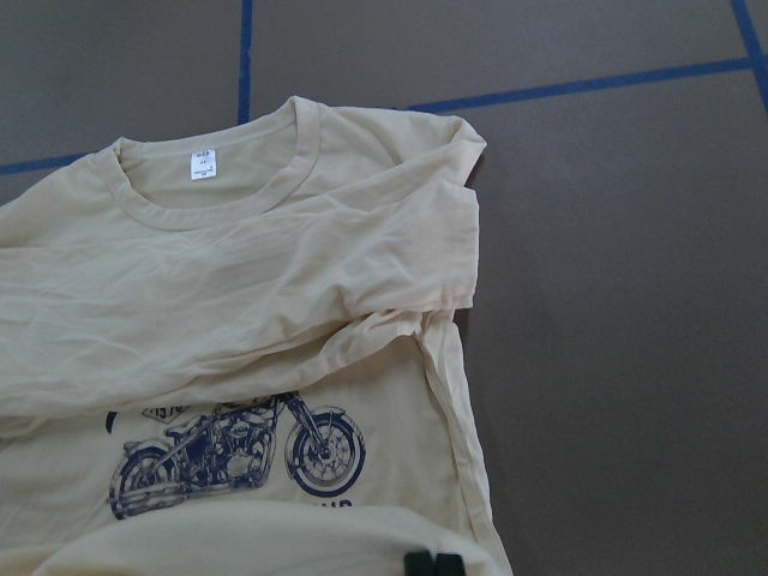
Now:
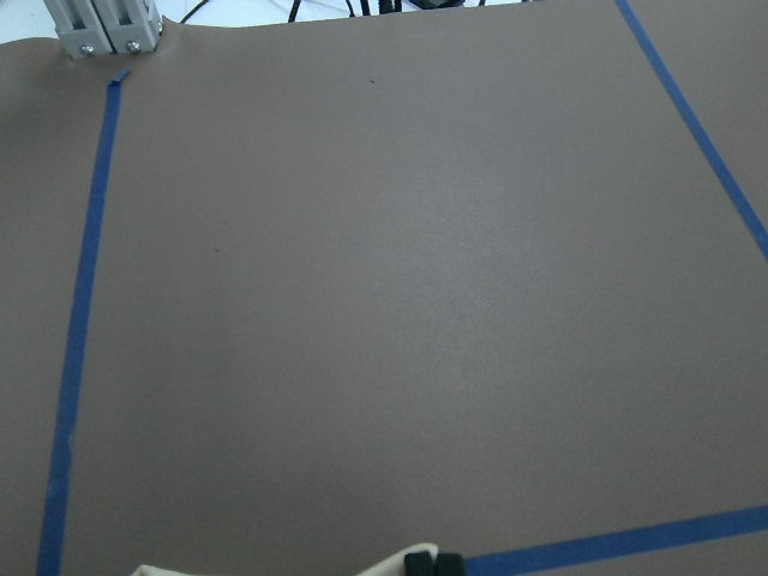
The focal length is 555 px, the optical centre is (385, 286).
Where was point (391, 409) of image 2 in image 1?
[427, 34]
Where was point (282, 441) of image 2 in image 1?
[363, 52]
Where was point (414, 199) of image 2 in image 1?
out of view
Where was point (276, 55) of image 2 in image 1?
out of view
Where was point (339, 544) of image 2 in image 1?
[392, 96]
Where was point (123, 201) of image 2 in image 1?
out of view
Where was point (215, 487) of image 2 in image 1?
[326, 74]
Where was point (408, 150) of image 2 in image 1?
out of view
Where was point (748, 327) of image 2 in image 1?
out of view
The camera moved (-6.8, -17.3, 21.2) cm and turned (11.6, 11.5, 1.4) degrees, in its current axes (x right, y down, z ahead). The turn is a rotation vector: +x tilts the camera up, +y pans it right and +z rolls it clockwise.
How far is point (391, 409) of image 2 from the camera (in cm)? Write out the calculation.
Match in image 1: (427, 34)
Lens distortion: small
With the camera's turn undone = (427, 34) rotated by (-11.6, -11.5, -1.4) degrees = (311, 159)
Parallax in y = 159 − 409 = -250 px
Pixels from centre = 159 − 286 = -127 px
Depth = (focal length × move down − pixels from centre × move ahead) ÷ parallax = (555 × (-17.3) − (-127) × 21.2) ÷ (-250) = (-9601.5 − (-2692.4)) ÷ (-250) = -6909.1 ÷ (-250) = 27.6 cm
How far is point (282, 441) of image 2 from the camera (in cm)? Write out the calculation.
Match in image 1: (363, 52)
Lens distortion: small
With the camera's turn undone = (363, 52) rotated by (-11.6, -11.5, -1.4) degrees = (249, 173)
Parallax in y = 173 − 441 = -268 px
Pixels from centre = 173 − 286 = -113 px
Depth = (focal length × move down − pixels from centre × move ahead) ÷ parallax = (555 × (-17.3) − (-113) × 21.2) ÷ (-268) = (-9601.5 − (-2395.6)) ÷ (-268) = -7205.9 ÷ (-268) = 26.9 cm
